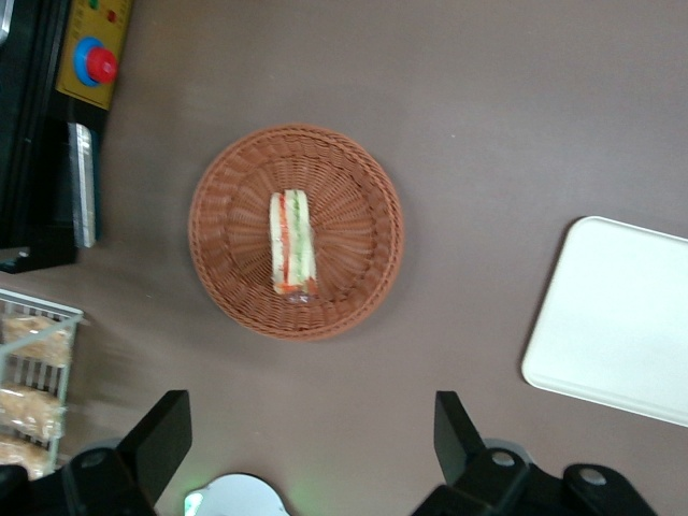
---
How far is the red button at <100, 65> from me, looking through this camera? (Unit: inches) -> ~20.7 inches
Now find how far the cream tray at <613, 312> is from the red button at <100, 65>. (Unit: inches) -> ~30.6 inches
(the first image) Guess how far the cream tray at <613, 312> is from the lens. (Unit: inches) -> ~23.9 inches
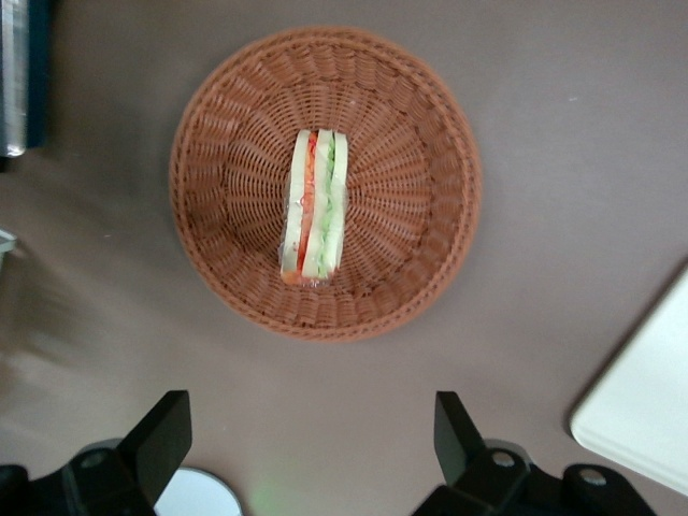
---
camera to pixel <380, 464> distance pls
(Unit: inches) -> ~21.1 inches
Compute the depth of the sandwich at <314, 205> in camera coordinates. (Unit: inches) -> ~14.2 inches
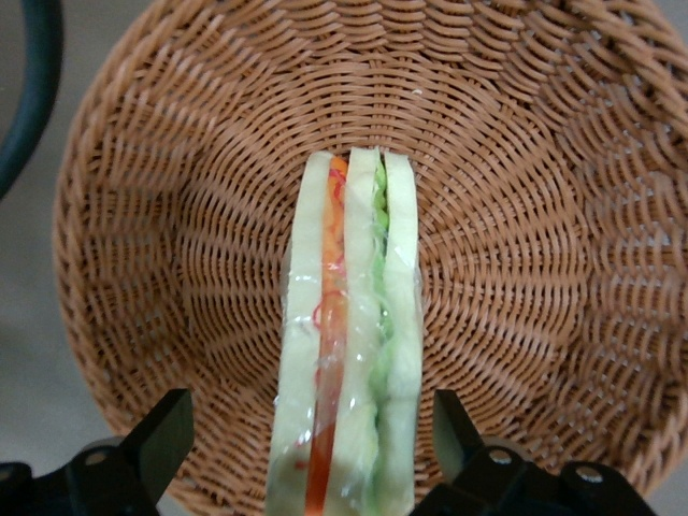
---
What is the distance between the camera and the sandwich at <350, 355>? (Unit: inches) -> ~5.4 inches
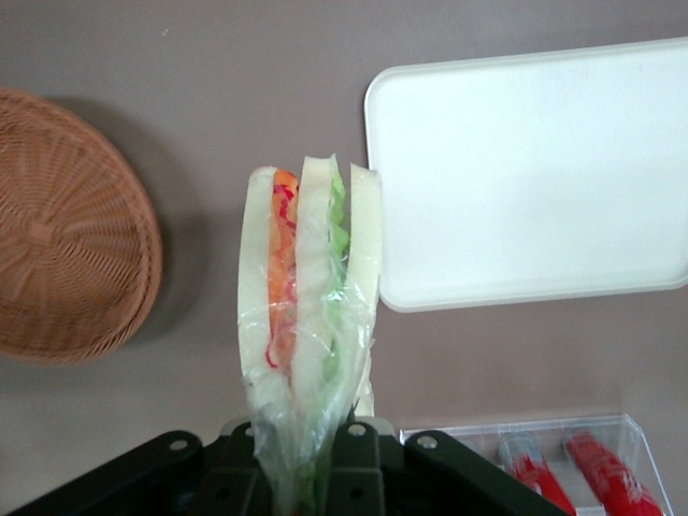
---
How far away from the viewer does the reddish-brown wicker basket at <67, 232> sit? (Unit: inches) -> ~18.3 inches
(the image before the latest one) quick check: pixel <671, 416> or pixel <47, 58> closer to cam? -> pixel <671, 416>
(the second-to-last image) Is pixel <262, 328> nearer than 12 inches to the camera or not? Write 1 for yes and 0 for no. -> 1
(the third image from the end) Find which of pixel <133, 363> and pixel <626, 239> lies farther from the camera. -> pixel <133, 363>
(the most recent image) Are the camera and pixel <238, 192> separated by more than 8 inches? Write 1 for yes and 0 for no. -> 1
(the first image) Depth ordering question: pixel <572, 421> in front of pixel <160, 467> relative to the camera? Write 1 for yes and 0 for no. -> 0
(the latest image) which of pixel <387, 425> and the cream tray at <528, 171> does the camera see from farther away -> the cream tray at <528, 171>
